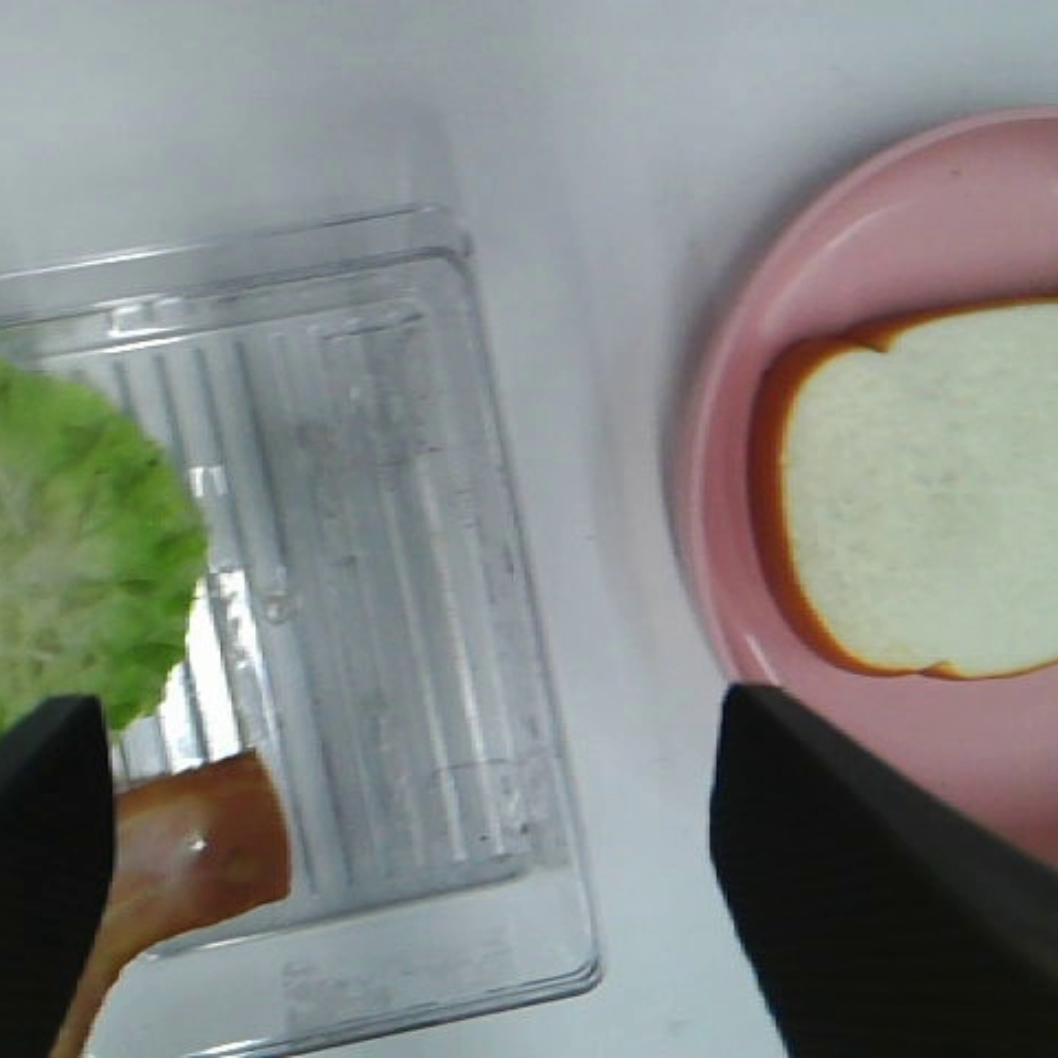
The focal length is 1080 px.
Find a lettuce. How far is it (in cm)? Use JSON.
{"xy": [47, 530], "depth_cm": 28.1}
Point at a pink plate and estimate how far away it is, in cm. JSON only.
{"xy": [992, 203], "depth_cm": 30.9}
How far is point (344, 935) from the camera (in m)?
0.32
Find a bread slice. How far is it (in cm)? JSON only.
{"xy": [933, 452], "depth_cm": 29.6}
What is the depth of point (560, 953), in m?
0.32
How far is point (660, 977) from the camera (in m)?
0.33
